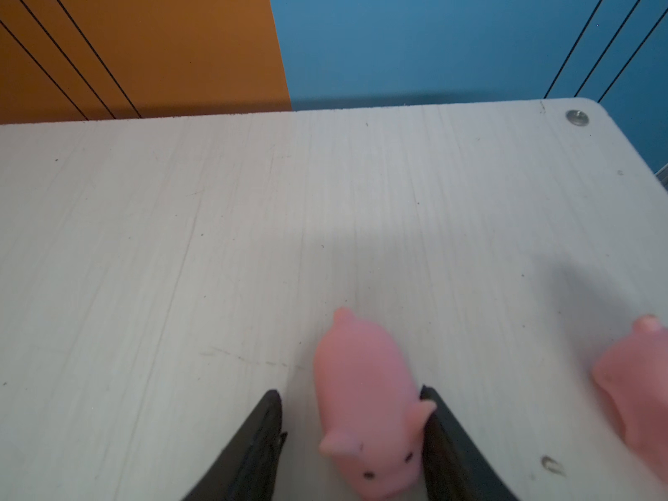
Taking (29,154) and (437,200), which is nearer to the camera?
(437,200)

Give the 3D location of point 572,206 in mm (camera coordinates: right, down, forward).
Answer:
(117, -20, 131)

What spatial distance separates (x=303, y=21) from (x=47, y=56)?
289mm

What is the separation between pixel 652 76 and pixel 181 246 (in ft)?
1.692

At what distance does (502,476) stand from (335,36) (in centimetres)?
34.5

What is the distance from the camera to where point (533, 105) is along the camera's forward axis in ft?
0.550

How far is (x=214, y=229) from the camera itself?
142 millimetres

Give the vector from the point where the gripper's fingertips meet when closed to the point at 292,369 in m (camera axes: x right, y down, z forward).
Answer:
(-0.019, -0.006, 0.013)

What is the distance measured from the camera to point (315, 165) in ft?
0.517

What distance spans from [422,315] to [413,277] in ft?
0.053

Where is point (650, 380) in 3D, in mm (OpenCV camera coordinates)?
(93, 36, 78)

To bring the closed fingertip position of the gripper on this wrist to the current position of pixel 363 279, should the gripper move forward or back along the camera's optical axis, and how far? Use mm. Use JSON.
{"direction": "forward", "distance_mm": 28}

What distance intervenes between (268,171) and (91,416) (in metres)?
0.120

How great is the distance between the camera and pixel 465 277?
11.9 cm

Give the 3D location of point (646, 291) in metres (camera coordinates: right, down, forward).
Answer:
(0.129, 0.016, 0.110)

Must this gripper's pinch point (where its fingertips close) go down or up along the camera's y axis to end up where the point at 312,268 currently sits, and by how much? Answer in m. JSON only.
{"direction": "up", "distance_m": 0.040}

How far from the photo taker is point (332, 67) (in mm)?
316

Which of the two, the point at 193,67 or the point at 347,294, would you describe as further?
the point at 193,67

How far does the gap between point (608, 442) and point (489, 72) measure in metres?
0.349

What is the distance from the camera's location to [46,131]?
0.189 metres

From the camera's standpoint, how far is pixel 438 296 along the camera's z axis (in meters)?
0.116

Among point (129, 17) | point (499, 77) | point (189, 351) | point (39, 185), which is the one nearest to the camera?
point (189, 351)

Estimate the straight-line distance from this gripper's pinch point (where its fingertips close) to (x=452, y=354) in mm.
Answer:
44

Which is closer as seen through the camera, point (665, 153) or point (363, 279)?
point (363, 279)

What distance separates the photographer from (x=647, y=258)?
0.116 metres

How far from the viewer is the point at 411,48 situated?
29.5 cm

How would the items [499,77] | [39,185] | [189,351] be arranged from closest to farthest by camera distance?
[189,351]
[39,185]
[499,77]
